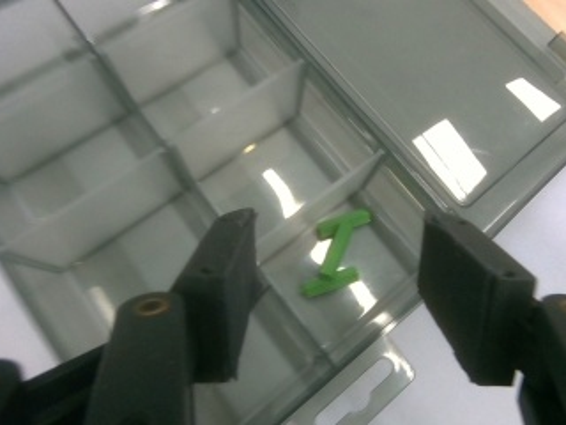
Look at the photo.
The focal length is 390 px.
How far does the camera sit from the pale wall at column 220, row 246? I can't spot any pale wall.
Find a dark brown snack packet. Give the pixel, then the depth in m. I don't see any dark brown snack packet in this image.
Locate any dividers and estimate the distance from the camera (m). column 197, row 133, 0.144m
